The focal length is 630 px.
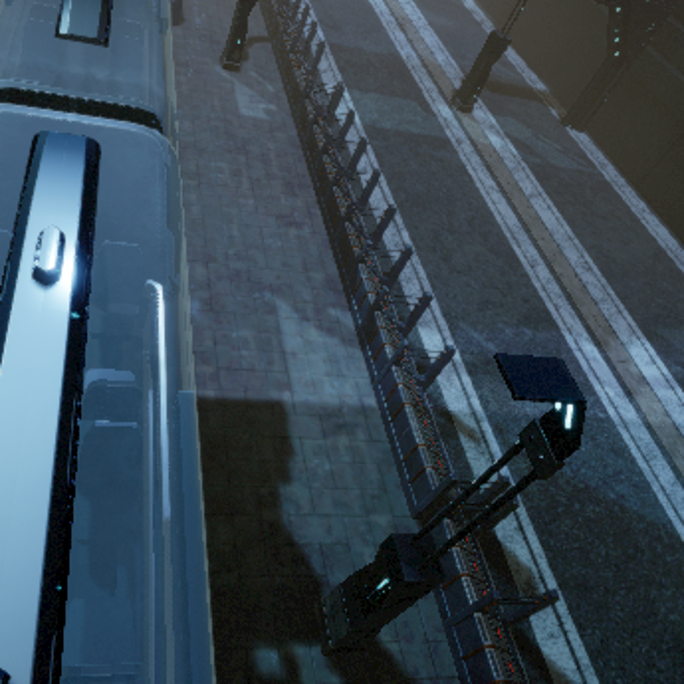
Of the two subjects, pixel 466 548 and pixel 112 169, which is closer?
pixel 112 169

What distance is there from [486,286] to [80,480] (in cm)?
1147

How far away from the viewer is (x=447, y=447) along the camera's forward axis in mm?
11521

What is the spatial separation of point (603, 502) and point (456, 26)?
66.2 ft

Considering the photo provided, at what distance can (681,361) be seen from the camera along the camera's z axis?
15.6 meters

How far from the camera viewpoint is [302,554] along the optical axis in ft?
30.6

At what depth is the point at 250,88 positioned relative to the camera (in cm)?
1684

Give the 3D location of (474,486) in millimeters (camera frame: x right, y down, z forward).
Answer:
(1114, 1243, 6227)

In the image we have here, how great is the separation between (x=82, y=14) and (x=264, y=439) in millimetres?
6623

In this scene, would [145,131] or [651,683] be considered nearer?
[145,131]

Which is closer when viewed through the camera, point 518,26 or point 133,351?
point 133,351

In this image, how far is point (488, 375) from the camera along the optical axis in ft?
42.7

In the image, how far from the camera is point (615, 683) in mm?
10105

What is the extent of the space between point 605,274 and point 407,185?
17.1 feet

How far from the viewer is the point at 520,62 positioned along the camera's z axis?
2478 cm

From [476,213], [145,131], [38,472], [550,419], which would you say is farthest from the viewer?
[476,213]

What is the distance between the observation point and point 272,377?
1097 centimetres

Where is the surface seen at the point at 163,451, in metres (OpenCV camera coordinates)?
(-1.55, 0.91, 5.40)

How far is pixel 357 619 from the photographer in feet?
25.9

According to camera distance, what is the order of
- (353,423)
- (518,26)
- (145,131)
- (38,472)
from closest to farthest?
(38,472) < (145,131) < (353,423) < (518,26)

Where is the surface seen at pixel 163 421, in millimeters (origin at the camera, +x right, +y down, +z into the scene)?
(-1606, 685, 5563)

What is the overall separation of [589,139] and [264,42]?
11138mm

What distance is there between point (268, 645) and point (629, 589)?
5866mm
